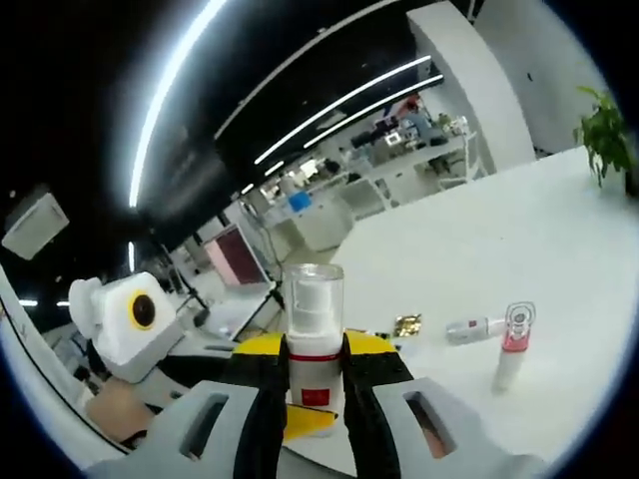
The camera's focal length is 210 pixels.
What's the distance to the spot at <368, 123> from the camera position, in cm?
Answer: Somewhere near 442.3 cm.
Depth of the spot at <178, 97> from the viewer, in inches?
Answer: Around 62.7 in.
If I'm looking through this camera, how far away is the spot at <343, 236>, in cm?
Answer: The spot at <343, 236> sits about 288.6 cm away.
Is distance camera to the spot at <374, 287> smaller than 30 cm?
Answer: No
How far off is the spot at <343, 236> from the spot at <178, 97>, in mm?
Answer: It comes to 2808 mm.
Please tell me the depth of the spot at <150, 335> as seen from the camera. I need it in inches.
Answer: The camera is 4.1 in from the spot at <150, 335>.
